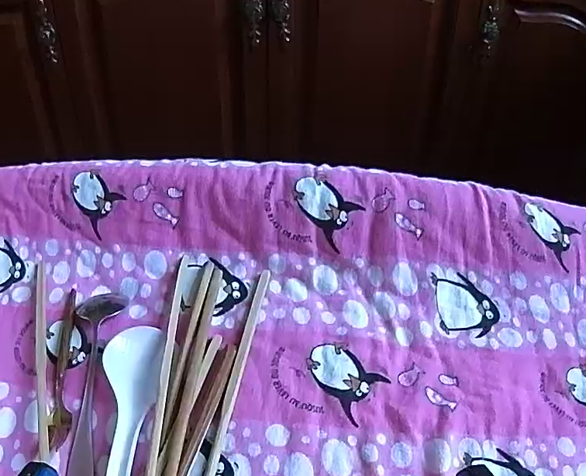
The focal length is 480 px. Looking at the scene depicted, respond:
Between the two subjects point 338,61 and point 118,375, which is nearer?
point 118,375

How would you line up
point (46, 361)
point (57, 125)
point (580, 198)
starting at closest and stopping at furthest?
1. point (46, 361)
2. point (57, 125)
3. point (580, 198)

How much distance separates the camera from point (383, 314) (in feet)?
1.11

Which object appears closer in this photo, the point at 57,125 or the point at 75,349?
the point at 75,349

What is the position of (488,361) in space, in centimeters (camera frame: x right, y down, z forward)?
(14.0, 8.1, 31.0)

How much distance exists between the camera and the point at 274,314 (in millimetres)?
336

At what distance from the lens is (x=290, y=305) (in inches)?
13.45

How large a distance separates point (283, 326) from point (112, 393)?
12.5 centimetres

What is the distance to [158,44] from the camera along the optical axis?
2.772 ft

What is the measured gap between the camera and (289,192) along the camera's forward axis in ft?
1.23

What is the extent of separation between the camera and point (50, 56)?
0.83 metres

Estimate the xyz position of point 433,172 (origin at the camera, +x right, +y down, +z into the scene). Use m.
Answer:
(0.313, -0.154, 1.037)

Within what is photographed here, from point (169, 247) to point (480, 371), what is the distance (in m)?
0.25

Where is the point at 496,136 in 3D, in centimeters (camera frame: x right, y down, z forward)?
(44.4, -23.9, 97.2)

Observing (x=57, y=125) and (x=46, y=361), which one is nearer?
(x=46, y=361)

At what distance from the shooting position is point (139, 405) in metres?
0.26

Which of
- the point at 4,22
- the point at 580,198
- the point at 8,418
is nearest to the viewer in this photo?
the point at 8,418

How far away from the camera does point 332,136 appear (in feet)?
3.23

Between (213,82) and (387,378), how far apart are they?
75.7 cm

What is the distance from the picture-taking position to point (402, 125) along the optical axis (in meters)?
0.97

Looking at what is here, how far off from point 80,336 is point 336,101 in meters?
0.75

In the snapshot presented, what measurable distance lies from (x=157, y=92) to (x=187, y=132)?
108 mm

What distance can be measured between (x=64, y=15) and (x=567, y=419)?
3.199 ft
